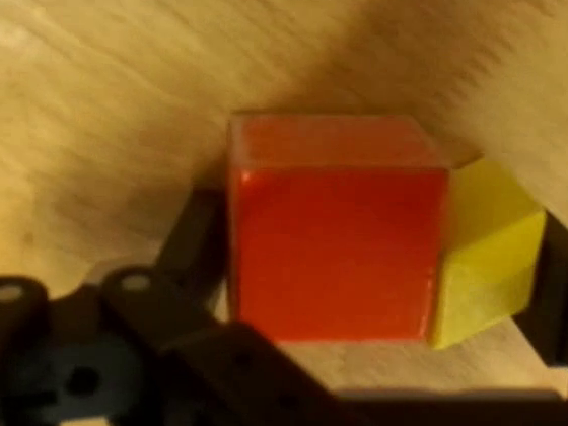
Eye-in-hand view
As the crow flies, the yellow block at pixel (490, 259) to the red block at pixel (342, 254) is 2.8 centimeters.
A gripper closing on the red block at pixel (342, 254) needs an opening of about 3.7 centimeters.
